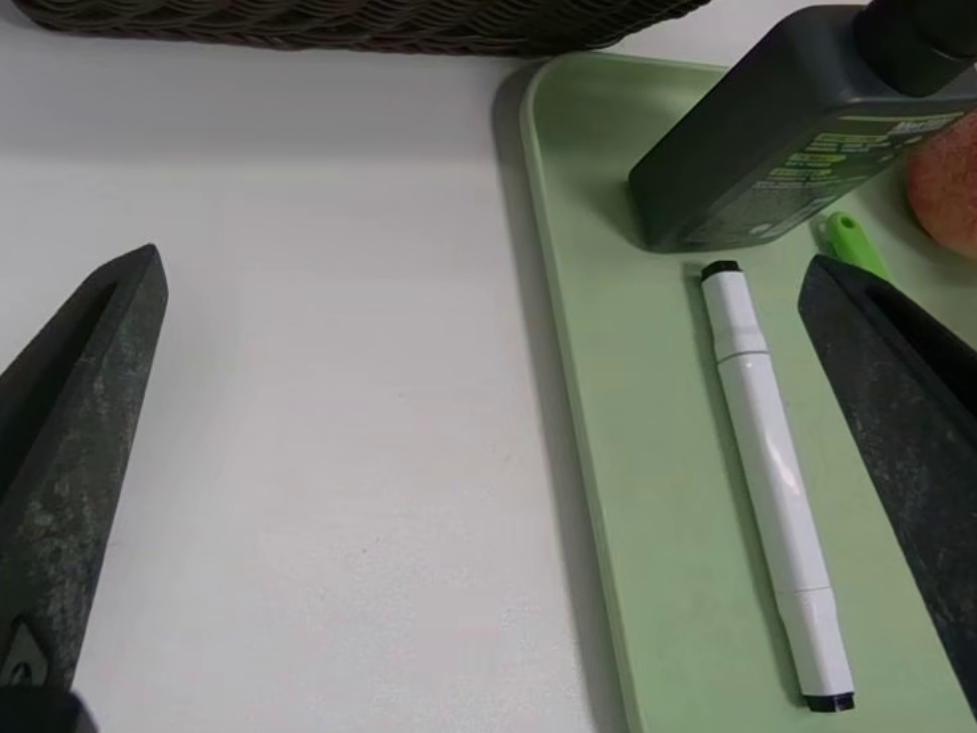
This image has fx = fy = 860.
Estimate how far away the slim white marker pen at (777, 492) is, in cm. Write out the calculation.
Physical size ≈ 15.2 cm
Opposite edges: (719, 262), (833, 711)
Apparent size = √((833 - 719)² + (711 - 262)²) = 463 px
Distance from the camera = focal length · physical size / apparent size = 860 · 15.2 / 463 = 28.2 cm
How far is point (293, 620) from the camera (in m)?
0.24
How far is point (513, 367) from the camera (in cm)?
29.2
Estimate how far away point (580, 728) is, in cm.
25.3
